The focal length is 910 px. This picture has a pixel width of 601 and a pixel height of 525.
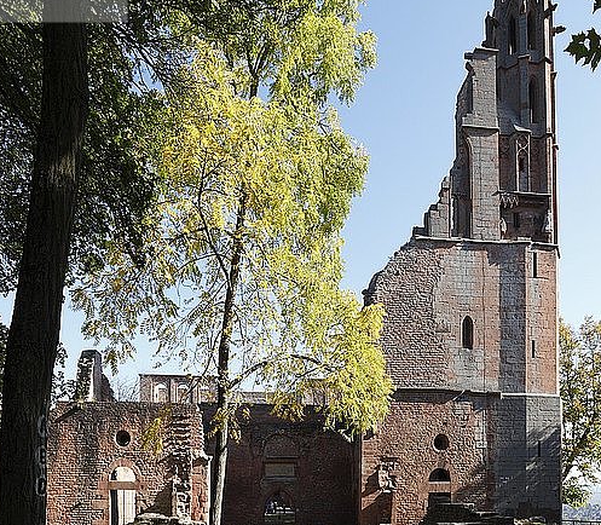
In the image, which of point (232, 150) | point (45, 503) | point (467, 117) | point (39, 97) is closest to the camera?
point (45, 503)

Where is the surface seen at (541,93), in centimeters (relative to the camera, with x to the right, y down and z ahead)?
(907, -636, 3400)

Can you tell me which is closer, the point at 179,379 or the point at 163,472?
the point at 163,472

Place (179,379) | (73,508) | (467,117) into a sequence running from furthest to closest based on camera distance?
(179,379)
(467,117)
(73,508)

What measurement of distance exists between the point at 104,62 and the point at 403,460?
22.2m

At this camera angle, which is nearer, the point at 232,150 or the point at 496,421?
the point at 232,150

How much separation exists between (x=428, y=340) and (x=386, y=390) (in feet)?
41.2

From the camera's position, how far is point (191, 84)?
1439 centimetres

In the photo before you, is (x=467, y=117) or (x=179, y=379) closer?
(x=467, y=117)

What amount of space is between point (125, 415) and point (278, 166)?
1429cm

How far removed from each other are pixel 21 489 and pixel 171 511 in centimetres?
2056

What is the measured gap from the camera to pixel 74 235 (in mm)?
12054

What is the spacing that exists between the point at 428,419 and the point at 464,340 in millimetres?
3031

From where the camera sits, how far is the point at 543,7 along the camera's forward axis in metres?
34.8

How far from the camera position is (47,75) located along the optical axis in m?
7.89

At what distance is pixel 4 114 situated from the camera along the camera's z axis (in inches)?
445

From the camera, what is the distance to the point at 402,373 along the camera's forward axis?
102 feet

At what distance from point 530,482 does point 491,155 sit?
1157 centimetres

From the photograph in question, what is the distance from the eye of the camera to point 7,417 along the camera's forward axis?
728cm

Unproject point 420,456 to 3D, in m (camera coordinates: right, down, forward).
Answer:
(4.07, 6.59, 30.82)

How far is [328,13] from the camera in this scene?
748 inches

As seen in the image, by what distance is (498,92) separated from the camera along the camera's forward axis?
1338 inches

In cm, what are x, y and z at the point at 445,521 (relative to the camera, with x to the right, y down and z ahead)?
(397, 709, 2483)
